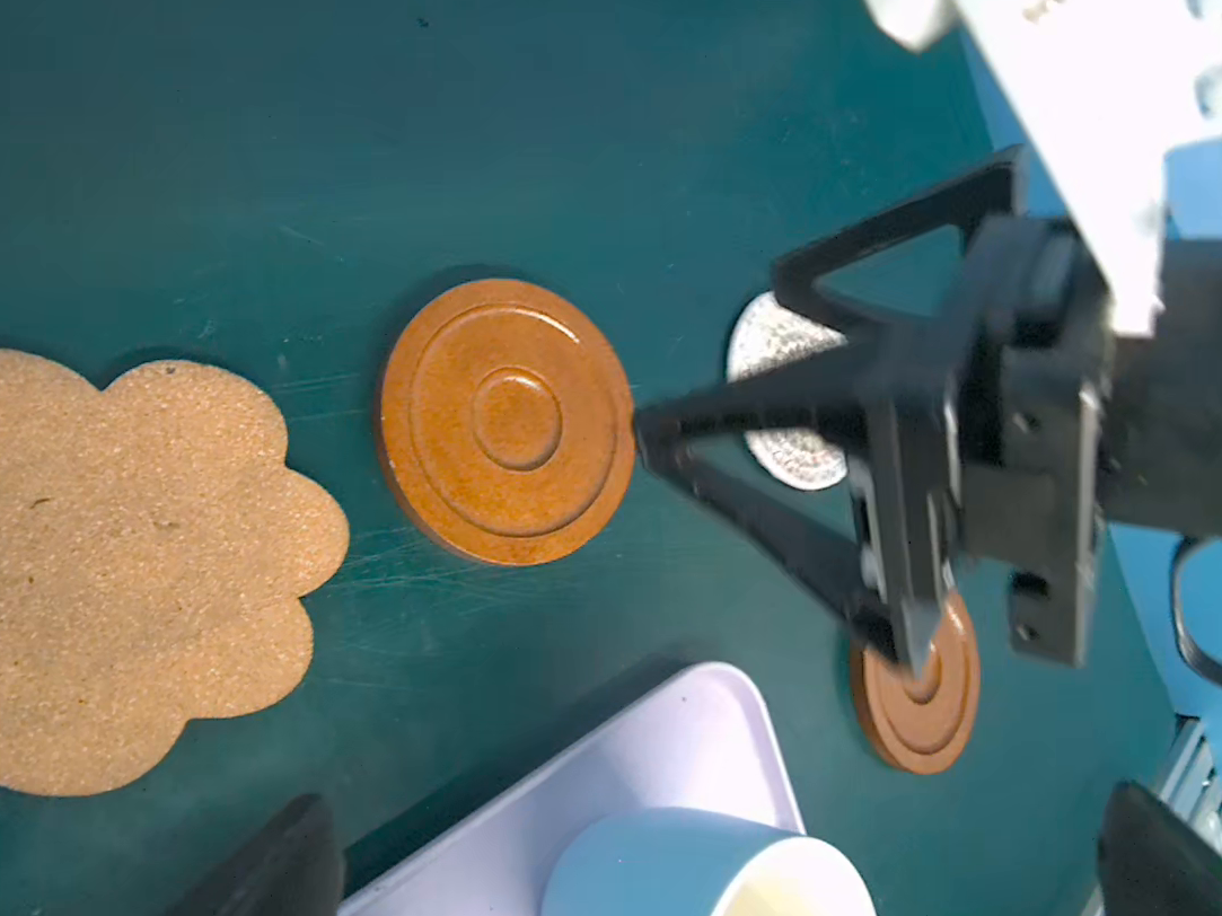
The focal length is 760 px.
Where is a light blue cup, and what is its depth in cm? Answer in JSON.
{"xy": [691, 899], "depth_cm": 22.1}
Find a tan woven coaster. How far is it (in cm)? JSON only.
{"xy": [59, 556], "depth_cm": 20.9}
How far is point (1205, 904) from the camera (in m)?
0.069
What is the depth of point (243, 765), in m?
0.231
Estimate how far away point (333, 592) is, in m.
0.255
